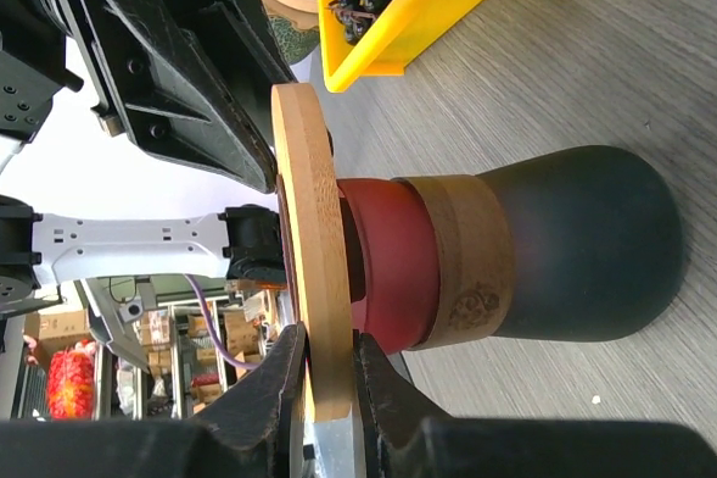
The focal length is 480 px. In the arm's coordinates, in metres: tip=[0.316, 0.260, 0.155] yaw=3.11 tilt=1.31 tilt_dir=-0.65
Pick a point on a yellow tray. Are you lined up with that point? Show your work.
Yellow tray: at (420, 14)
Going straight down, the gripper lands at: (595, 306)
Error right in the image ≈ -0.149 m
Error up in the image ≈ 0.133 m
Image right, in the arm's axes = (cos(yaw), sin(yaw)) = (cos(3.11), sin(3.11)) = (-1.000, 0.032)
Image up, in the arm's axes = (-sin(yaw), cos(yaw)) = (-0.032, -1.000)
Move = error right × image right + error up × image up = -0.149 × (-1.000, 0.032) + 0.133 × (-0.032, -1.000) = (0.145, -0.138) m
Goal = tip + move = (0.316, 0.260) + (0.145, -0.138) = (0.461, 0.122) m
Distance to move = √(0.145² + (-0.138)²) = 0.200 m
Lined up (within 0.02 m)? 0.200 ≥ 0.02, so no
